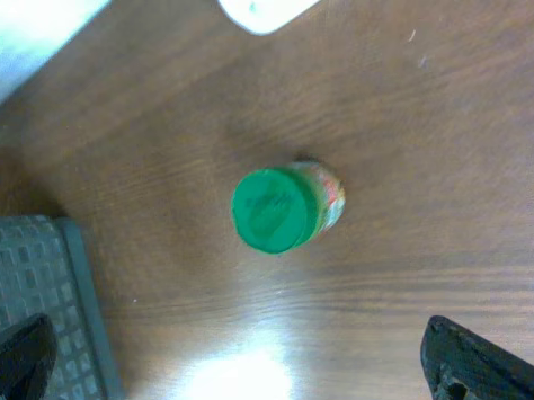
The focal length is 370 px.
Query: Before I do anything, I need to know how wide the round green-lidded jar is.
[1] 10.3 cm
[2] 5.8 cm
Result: 2
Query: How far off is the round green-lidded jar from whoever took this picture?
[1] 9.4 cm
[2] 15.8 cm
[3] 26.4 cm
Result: 3
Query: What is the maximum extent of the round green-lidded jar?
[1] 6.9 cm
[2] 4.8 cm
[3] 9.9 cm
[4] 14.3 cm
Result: 3
